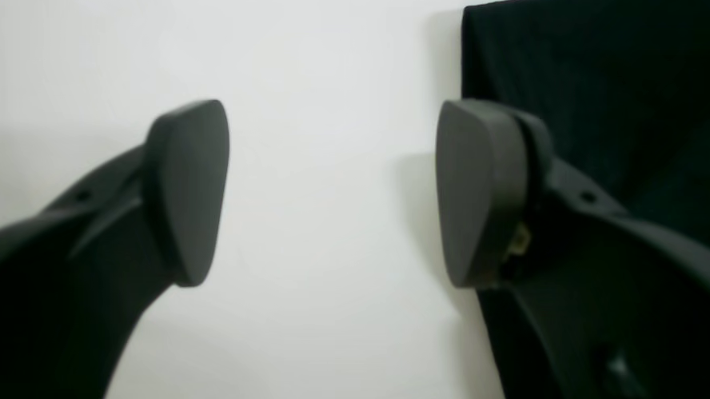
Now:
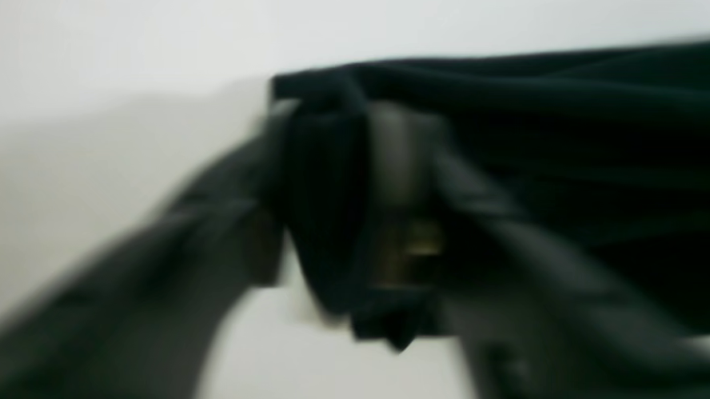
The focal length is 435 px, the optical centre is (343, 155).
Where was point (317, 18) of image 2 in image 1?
[385, 44]
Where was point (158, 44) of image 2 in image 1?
[276, 55]
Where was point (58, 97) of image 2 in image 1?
[205, 86]
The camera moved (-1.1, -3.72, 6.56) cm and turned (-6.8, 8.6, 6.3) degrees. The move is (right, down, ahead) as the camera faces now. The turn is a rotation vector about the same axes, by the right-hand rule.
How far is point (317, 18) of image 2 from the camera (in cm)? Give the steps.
In image 1: (385, 44)
Lens distortion: small
With the camera's turn undone = (385, 44) rotated by (6.8, -8.6, -6.3) degrees = (304, -13)
Disparity in y = -13 − 18 = -31 px
Pixels from centre = -13 − 155 = -168 px
Depth = (focal length × move down − pixels from centre × move ahead) / disparity = (435 × (-3.72) − (-168) × 6.56) / (-31) = (-1618.2 − (-1102.08)) / (-31) = -516.12 / (-31) = 16.6 cm
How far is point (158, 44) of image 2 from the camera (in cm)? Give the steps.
In image 1: (276, 55)
Lens distortion: small
With the camera's turn undone = (276, 55) rotated by (6.8, -8.6, -6.3) degrees = (189, 6)
Disparity in y = 6 − 44 = -38 px
Pixels from centre = 6 − 155 = -149 px
Depth = (focal length × move down − pixels from centre × move ahead) / disparity = (435 × (-3.72) − (-149) × 6.56) / (-38) = (-1618.2 − (-977.44)) / (-38) = -640.76 / (-38) = 16.9 cm
